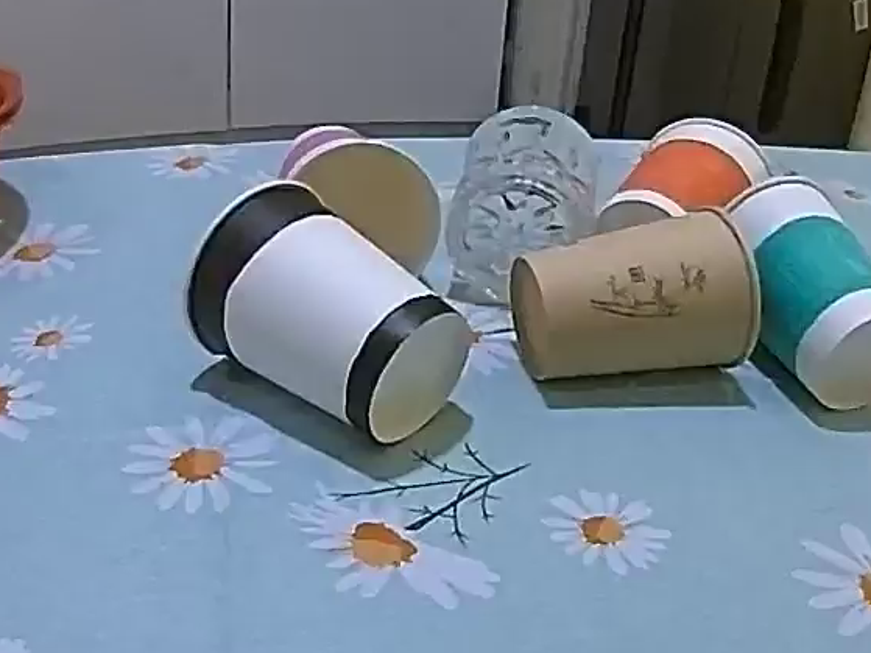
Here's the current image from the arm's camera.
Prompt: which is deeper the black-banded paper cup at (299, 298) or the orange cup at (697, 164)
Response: the orange cup

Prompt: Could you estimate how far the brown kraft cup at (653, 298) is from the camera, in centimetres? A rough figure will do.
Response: around 37 centimetres

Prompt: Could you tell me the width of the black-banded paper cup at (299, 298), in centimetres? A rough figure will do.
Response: around 6 centimetres

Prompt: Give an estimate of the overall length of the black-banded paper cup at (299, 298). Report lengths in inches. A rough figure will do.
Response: around 4 inches

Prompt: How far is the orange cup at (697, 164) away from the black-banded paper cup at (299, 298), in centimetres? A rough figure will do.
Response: around 23 centimetres

